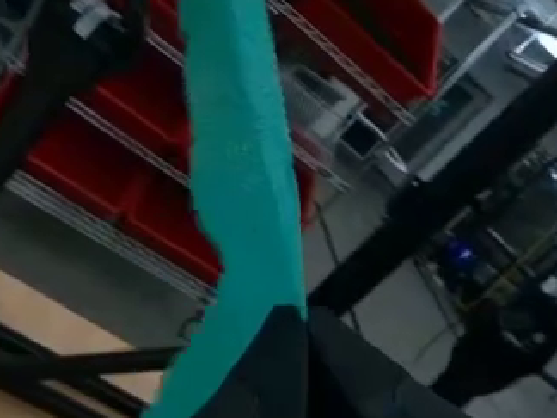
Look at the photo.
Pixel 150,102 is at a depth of 208.5 centimeters.
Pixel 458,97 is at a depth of 475.4 centimeters.
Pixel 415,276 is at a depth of 527.7 centimeters.
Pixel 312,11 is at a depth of 201.7 centimeters.
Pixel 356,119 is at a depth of 246.2 centimeters.
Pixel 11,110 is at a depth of 51.5 centimeters.
